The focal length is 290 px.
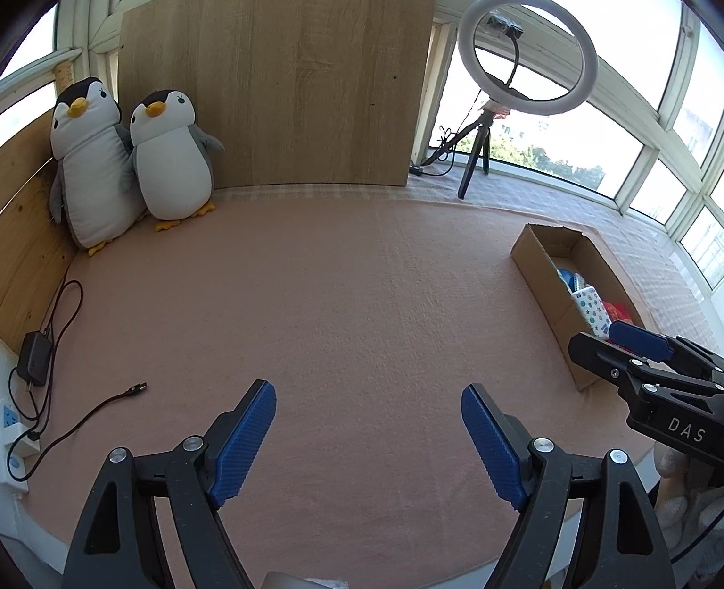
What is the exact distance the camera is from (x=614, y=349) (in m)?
0.112

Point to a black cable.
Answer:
(89, 416)

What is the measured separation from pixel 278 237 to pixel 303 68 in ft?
0.926

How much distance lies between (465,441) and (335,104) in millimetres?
501

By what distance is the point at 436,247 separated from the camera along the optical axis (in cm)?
41.4

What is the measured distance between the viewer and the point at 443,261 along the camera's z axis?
396 mm

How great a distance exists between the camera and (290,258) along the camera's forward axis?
36.4 cm

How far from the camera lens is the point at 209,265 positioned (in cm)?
34.1

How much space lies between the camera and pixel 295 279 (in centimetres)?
34.4

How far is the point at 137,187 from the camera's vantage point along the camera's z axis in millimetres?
337

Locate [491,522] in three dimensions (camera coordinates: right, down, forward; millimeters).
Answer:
(119, 210, 187)

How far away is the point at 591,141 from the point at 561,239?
553mm

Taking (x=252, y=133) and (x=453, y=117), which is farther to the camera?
(x=453, y=117)

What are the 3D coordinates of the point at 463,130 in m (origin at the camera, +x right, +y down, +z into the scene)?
(0.204, -0.338, 0.502)

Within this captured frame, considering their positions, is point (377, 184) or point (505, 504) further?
point (377, 184)

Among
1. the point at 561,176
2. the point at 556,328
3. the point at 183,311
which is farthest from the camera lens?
the point at 561,176

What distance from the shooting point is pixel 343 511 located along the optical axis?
7.55 inches

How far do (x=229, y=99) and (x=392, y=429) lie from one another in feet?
1.700
